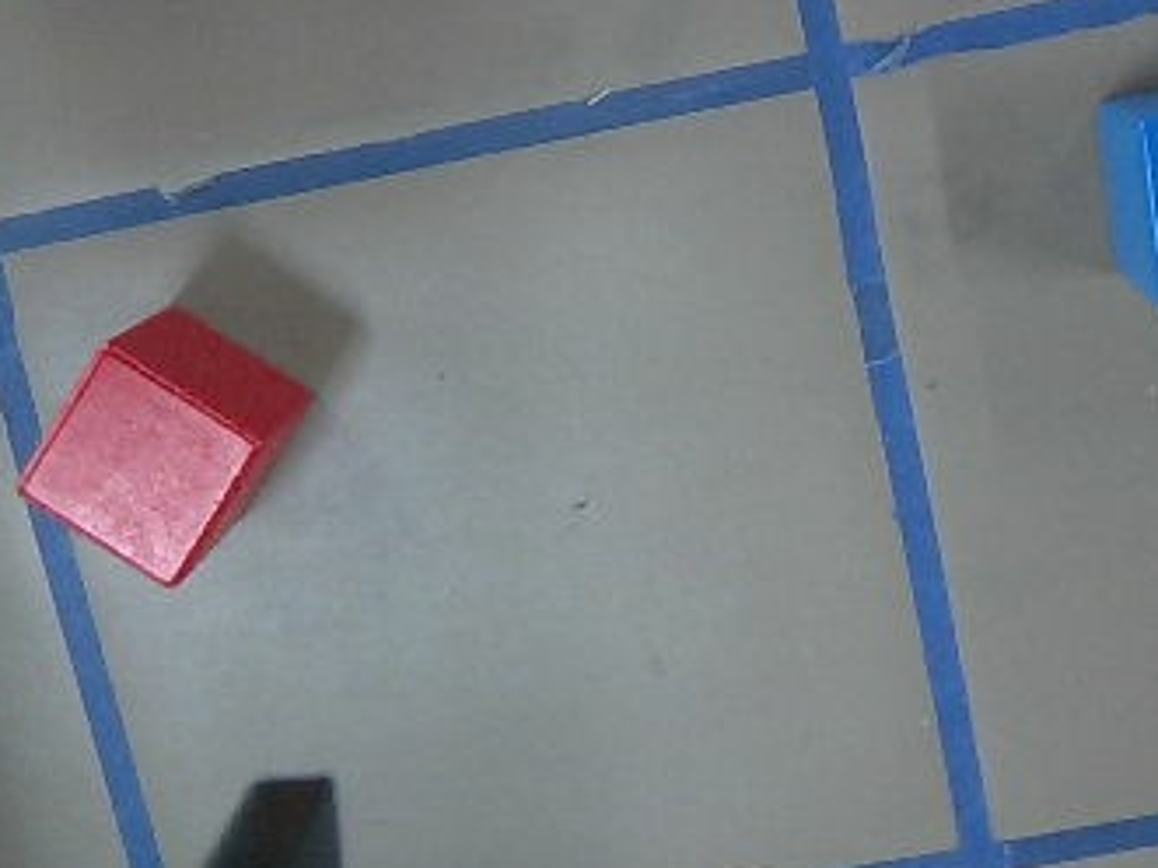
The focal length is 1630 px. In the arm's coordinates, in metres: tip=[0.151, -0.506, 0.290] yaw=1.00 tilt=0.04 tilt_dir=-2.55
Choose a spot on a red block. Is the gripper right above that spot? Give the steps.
Red block: pixel (180, 418)
Spot straight below the gripper: (787, 321)
Error right in the picture ≈ -0.156 m
Error up in the picture ≈ -0.015 m
Picture right, in the arm's axes = (cos(yaw), sin(yaw)) = (cos(1.00), sin(1.00)) = (0.540, 0.841)
Picture up, in the arm's axes = (-sin(yaw), cos(yaw)) = (-0.841, 0.540)
Move = error right · picture right + error up · picture up = -0.156 · (0.540, 0.841) + (-0.015) · (-0.841, 0.540) = (-0.072, -0.139) m
Target = tip + move = (0.151, -0.506) + (-0.072, -0.139) = (0.079, -0.645) m
Distance to move = √((-0.072)² + (-0.139)²) = 0.157 m
Lined up (within 0.02 m)? 0.157 ≥ 0.02, so no
